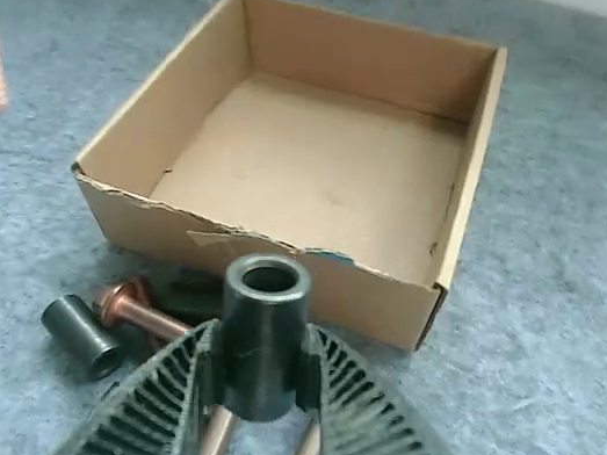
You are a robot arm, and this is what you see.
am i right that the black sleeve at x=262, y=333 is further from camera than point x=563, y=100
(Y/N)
N
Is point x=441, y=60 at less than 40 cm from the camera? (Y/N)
Y
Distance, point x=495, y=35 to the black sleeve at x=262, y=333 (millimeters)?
335 mm
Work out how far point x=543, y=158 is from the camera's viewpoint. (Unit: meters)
0.296 m
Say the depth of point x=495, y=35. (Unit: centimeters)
36.8 cm
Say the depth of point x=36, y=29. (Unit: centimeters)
36.4 cm
